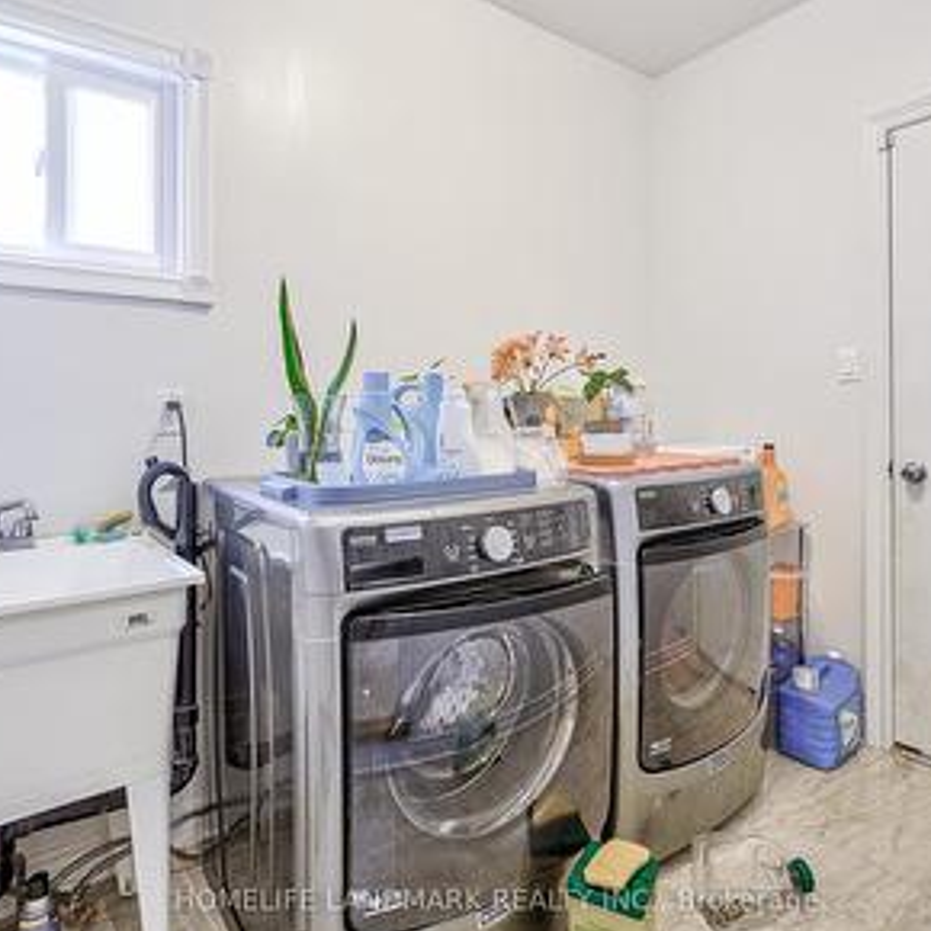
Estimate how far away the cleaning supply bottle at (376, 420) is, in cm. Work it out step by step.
Edge pixels: (375, 370), (374, 483)
Real span: about 23.0 cm
Span in the image = sqrt((375 - 374)^2 + (483 - 370)^2) = 113 px
Focal length: about 670 px
Depth = focal length * real span / span in the image = 670 * 23.0 / 113 = 136.4 cm
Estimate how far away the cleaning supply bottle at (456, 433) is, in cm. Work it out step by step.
Edge pixels: (454, 378), (456, 476)
Real span: about 21.5 cm
Span in the image = sqrt((456 - 454)^2 + (476 - 378)^2) = 98 px
Depth = focal length * real span / span in the image = 670 * 21.5 / 98 = 147.0 cm
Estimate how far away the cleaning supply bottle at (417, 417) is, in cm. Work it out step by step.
Edge pixels: (420, 371), (420, 479)
Real span: about 23.1 cm
Span in the image = 479 - 371 = 108 px
Depth = focal length * real span / span in the image = 670 * 23.1 / 108 = 143.3 cm
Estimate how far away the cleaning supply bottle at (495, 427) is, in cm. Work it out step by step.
Edge pixels: (485, 382), (498, 472)
Real span: about 24.1 cm
Span in the image = sqrt((498 - 485)^2 + (472 - 382)^2) = 91 px
Depth = focal length * real span / span in the image = 670 * 24.1 / 91 = 177.4 cm
